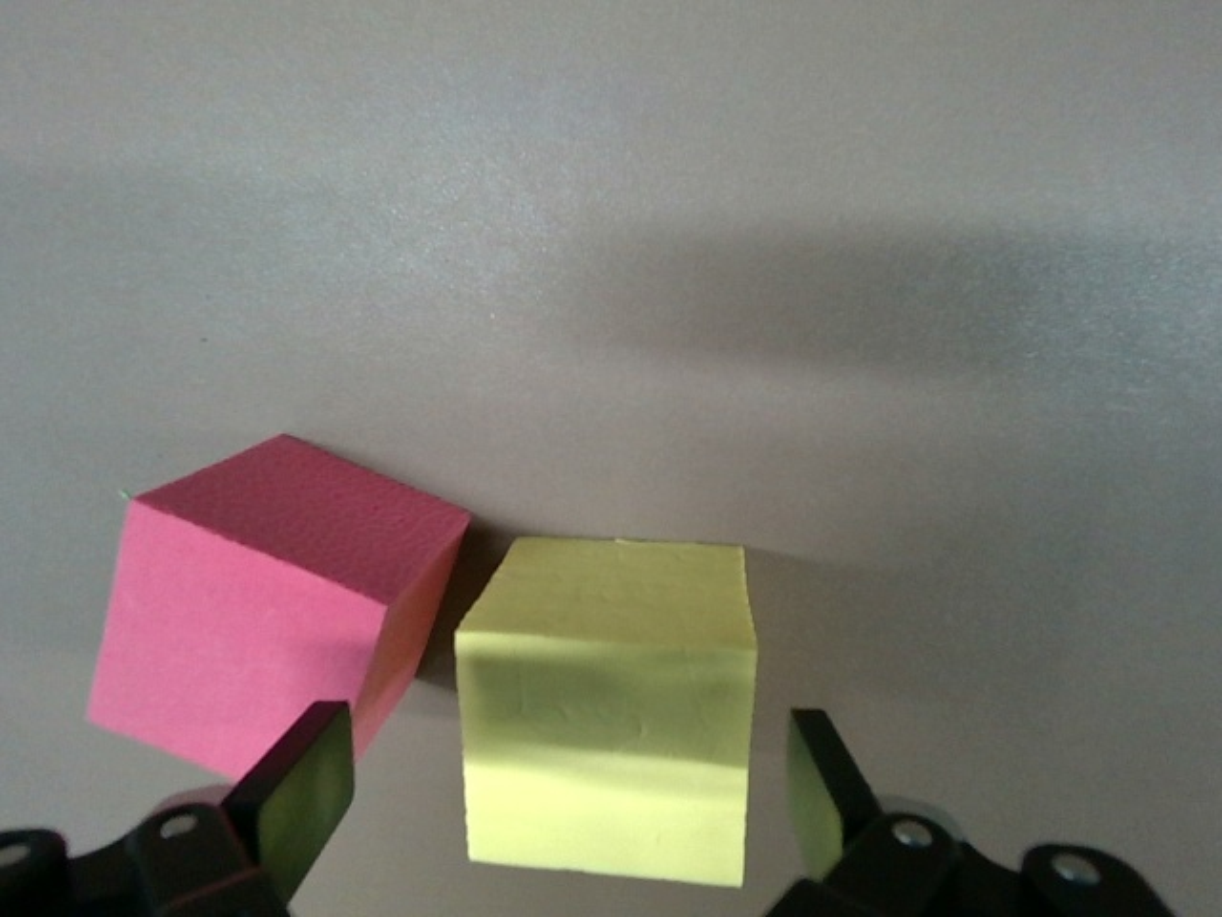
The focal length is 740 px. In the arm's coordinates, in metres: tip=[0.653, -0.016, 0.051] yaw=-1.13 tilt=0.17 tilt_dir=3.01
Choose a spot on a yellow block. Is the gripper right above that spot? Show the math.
Yellow block: pixel (608, 709)
Spot straight below the gripper: (570, 746)
Offset right in the image ≈ 0.009 m
Offset up in the image ≈ 0.012 m
Image right, in the arm's axes = (cos(yaw), sin(yaw)) = (cos(-1.13), sin(-1.13)) = (0.427, -0.904)
Image up, in the arm's axes = (-sin(yaw), cos(yaw)) = (0.904, 0.427)
Move = offset right × image right + offset up × image up = 0.009 × (0.427, -0.904) + 0.012 × (0.904, 0.427) = (0.015, -0.003) m
Goal = tip + move = (0.653, -0.016) + (0.015, -0.003) = (0.668, -0.019) m
Length of the move = √(0.015² + (-0.003)²) = 0.015 m
Lined up (within 0.02 m)? 0.015 < 0.02, so yes
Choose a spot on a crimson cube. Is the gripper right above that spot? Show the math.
Crimson cube: pixel (268, 595)
Spot straight below the gripper: (570, 746)
Offset right in the image ≈ -0.063 m
Offset up in the image ≈ 0.037 m
Image right, in the arm's axes = (cos(yaw), sin(yaw)) = (cos(-1.13), sin(-1.13)) = (0.427, -0.904)
Image up, in the arm's axes = (-sin(yaw), cos(yaw)) = (0.904, 0.427)
Move = offset right × image right + offset up × image up = -0.063 × (0.427, -0.904) + 0.037 × (0.904, 0.427) = (0.007, 0.073) m
Goal = tip + move = (0.653, -0.016) + (0.007, 0.073) = (0.660, 0.057) m
Length of the move = √(0.007² + 0.073²) = 0.073 m
Lined up (within 0.02 m)? 0.073 ≥ 0.02, so no
